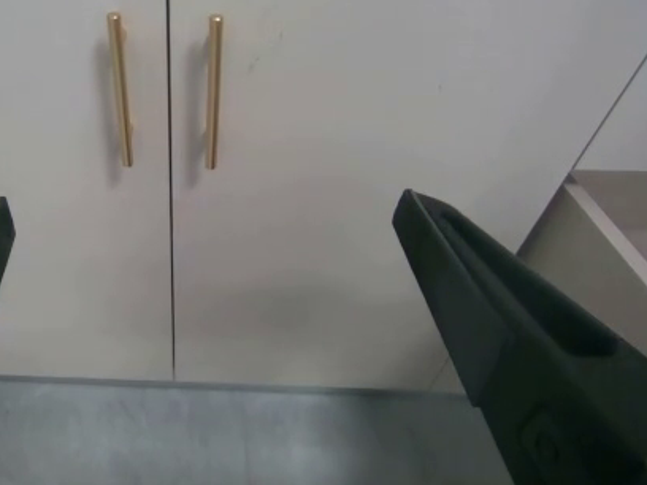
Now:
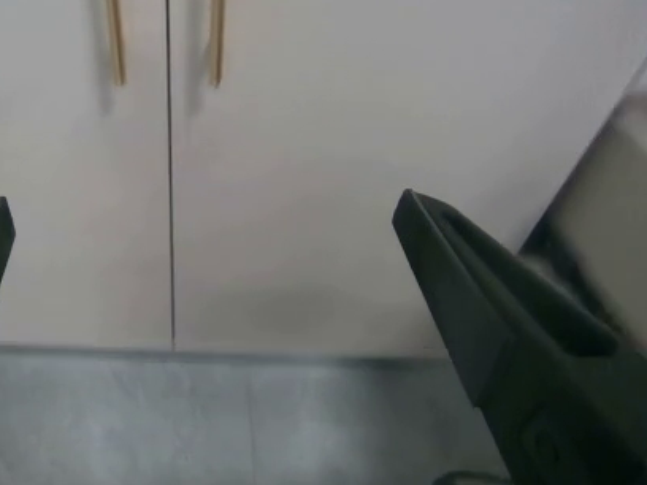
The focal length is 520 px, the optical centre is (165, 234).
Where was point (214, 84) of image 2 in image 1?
[211, 166]
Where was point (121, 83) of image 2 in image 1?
[128, 164]
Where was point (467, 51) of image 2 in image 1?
[435, 138]
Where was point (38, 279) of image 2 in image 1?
[50, 321]
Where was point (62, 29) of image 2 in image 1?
[76, 119]
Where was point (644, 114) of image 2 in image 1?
[596, 189]
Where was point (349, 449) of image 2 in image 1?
[338, 474]
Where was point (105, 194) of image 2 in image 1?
[112, 251]
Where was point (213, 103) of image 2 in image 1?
[209, 179]
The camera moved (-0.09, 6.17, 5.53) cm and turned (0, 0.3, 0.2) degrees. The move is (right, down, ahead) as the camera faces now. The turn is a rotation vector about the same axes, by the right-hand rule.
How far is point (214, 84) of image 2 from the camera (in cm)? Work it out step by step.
Same point in image 1: (211, 166)
Lens distortion: small
With the camera's turn undone = (211, 166) rotated by (0, -0.3, -0.2) degrees = (208, 166)
Parallax in y = 166 - 84 = 82 px
Pixels from centre = 166 - 234 = -68 px
Depth = (focal length * move down - pixels from centre * move ahead) / parallax = (520 * 6.17 - (-68) * 5.53) / 82 = (3208.4 - (-376.04)) / 82 = 3584.44 / 82 = 43.7 cm
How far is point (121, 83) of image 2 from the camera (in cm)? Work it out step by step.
Same point in image 1: (128, 164)
Lens distortion: small
With the camera's turn undone = (128, 164) rotated by (0, -0.3, -0.2) degrees = (125, 164)
Parallax in y = 164 - 83 = 81 px
Pixels from centre = 164 - 234 = -70 px
Depth = (focal length * move down - pixels from centre * move ahead) / parallax = (520 * 6.17 - (-70) * 5.53) / 81 = (3208.4 - (-387.1)) / 81 = 3595.5 / 81 = 44.4 cm
